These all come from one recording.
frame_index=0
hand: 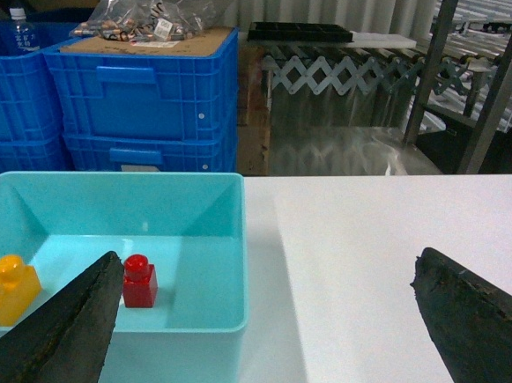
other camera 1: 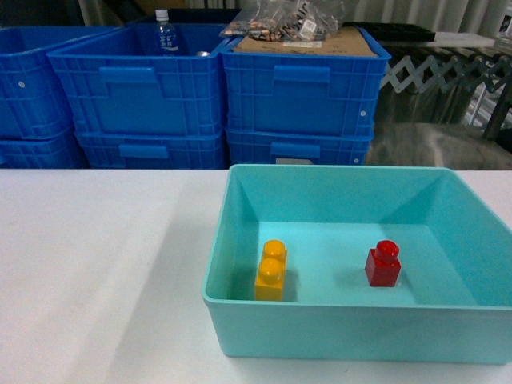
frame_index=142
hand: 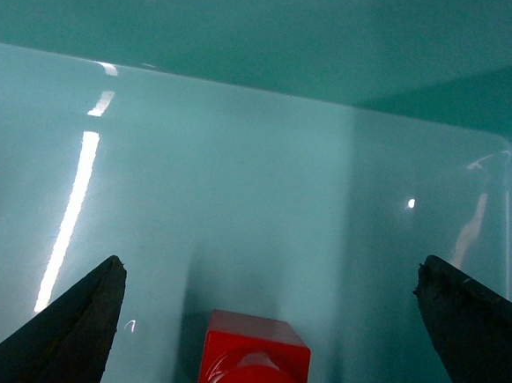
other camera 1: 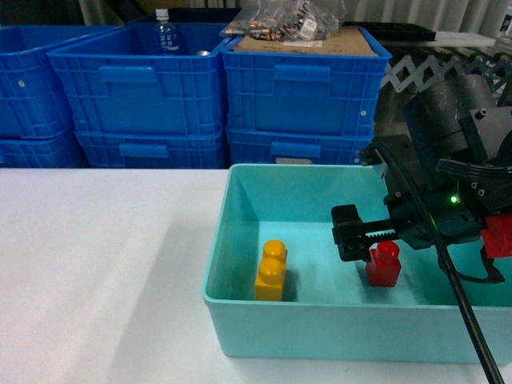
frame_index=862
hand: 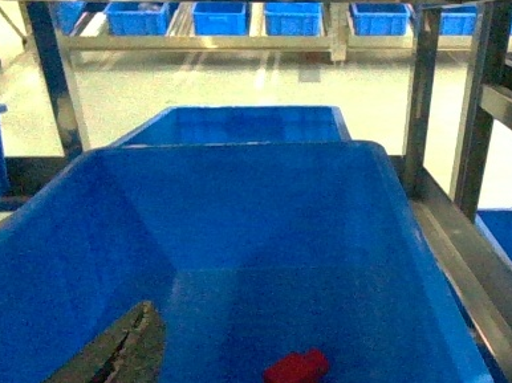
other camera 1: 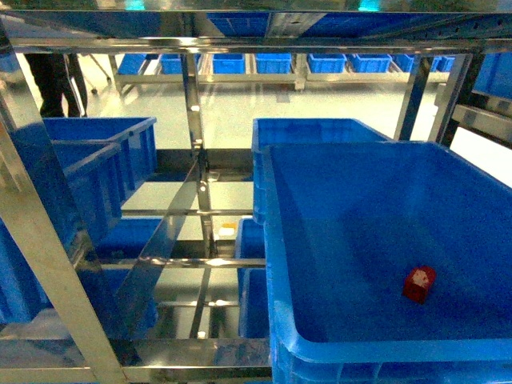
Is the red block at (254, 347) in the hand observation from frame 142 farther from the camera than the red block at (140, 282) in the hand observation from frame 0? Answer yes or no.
No.

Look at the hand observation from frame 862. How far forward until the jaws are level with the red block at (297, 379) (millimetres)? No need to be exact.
241 mm.

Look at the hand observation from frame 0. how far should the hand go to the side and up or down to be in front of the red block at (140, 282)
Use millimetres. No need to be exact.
Left 110 mm; down 207 mm.

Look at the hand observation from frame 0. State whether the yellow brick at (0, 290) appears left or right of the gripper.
Left.

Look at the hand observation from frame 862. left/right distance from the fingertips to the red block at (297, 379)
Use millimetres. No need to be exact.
Left 45 mm.

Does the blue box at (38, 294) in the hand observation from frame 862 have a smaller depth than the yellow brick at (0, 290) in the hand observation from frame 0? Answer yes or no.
No.

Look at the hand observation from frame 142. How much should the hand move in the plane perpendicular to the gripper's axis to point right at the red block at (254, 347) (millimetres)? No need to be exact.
Left 3 mm; down 20 mm.

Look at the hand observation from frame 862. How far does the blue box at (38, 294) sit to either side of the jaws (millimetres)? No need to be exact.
Left 262 mm.

